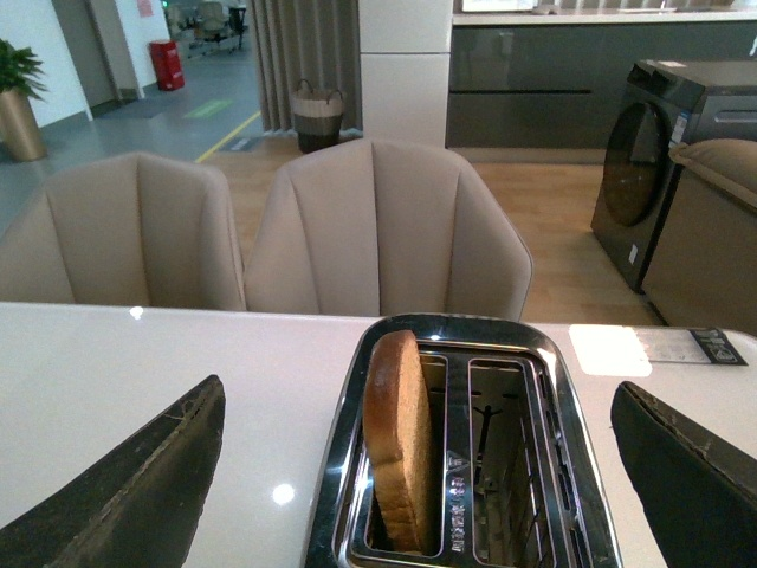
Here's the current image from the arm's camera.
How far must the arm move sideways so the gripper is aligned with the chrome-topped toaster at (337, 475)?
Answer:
0.031 meters to the left
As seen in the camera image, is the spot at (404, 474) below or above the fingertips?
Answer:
below
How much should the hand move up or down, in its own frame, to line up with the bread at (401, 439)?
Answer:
0.117 meters down
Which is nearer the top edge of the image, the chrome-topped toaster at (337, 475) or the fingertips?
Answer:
the fingertips
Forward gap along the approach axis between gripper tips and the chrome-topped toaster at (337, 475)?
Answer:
approx. 0.095 meters
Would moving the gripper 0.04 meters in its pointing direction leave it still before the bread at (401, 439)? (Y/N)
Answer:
Y
